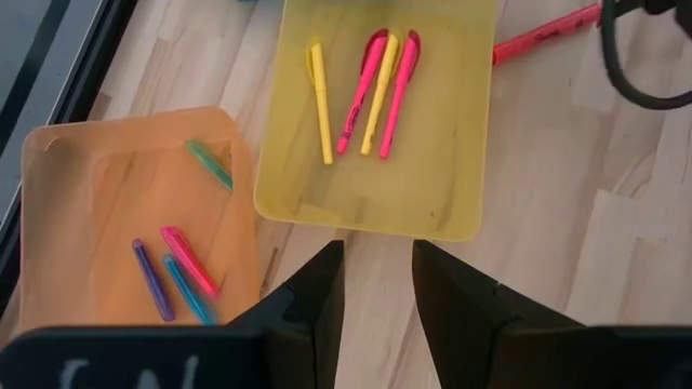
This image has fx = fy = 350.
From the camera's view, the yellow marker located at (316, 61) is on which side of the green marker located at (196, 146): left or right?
right
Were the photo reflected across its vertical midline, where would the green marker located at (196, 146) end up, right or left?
right
